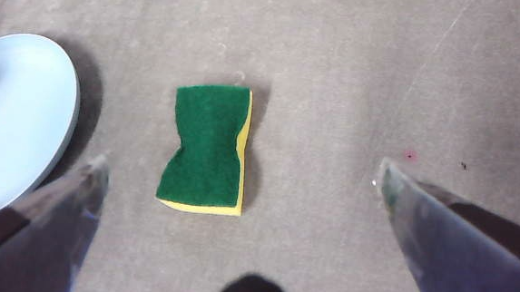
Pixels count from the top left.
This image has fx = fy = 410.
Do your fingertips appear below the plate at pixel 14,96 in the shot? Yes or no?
yes
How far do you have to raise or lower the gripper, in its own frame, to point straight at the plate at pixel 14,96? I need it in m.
down 0.089 metres
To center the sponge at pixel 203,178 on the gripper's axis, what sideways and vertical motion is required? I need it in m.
left 0.032 metres, then down 0.103 metres
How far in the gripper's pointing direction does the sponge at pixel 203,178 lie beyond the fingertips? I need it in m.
0.153 metres
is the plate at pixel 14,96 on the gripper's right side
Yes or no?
no
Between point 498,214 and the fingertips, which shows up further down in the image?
point 498,214
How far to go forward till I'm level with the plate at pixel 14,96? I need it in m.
0.285 metres
